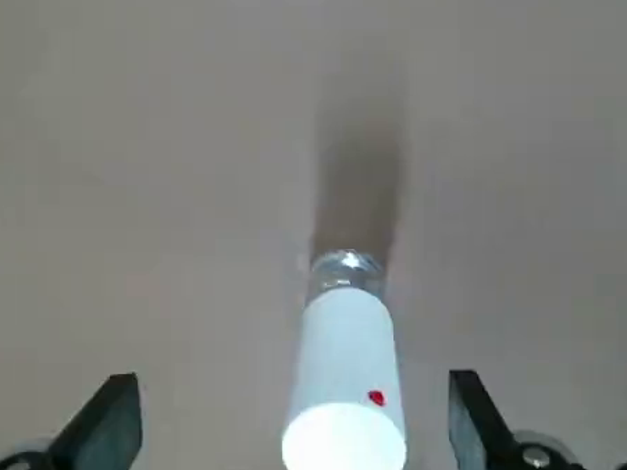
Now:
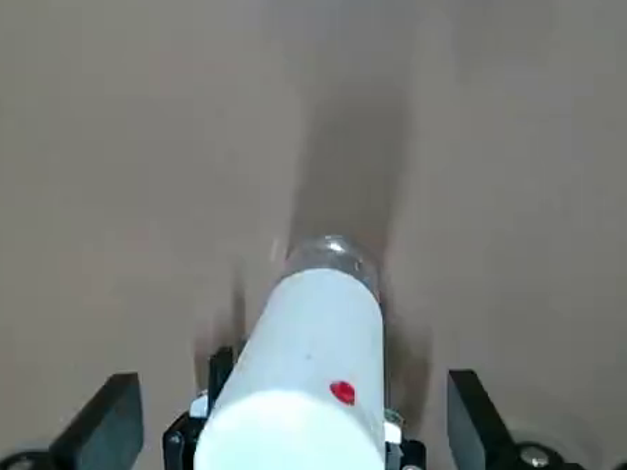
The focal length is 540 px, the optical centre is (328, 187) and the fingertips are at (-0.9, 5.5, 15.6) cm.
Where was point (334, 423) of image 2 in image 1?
[373, 423]
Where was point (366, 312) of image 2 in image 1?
[382, 321]
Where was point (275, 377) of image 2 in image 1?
[327, 391]
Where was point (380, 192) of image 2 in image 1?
[384, 210]
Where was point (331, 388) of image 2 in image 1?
[369, 396]
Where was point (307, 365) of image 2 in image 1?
[348, 378]
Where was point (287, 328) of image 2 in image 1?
[330, 347]
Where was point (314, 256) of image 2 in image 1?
[336, 273]
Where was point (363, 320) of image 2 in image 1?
[382, 332]
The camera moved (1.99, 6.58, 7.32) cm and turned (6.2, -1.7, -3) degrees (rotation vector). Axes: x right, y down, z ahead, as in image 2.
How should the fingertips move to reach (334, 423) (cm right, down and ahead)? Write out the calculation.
Same point in image 1: (373, 423)
Lens distortion: small
Without the rotation = (373, 423) rotated by (-6.2, 1.7, 3) degrees = (377, 500)
Shift in y = 500 - 423 = 77 px
Pixels from centre = 500 - 187 = 313 px
Depth = (focal length * move down - pixels from centre * move ahead) / shift = (540 * 6.58 - 313 * 7.32) / 77 = (3553.2 - 2291.16) / 77 = 1262.04 / 77 = 16.4 cm
Right of the camera = (x - centre x) * depth / focal length = (334 - 328) * 16.4 / 540 = 0.2 cm
Down from the camera = (y - centre y) * depth / focal length = (423 - 187) * 16.4 / 540 = 7.2 cm
Offset = (right, down, depth) - fingertips = (0.2, 7.2, 16.4) - (-0.9, 5.5, 15.6) = (1.1, 1.7, 0.8) cm
Between the fingers? no
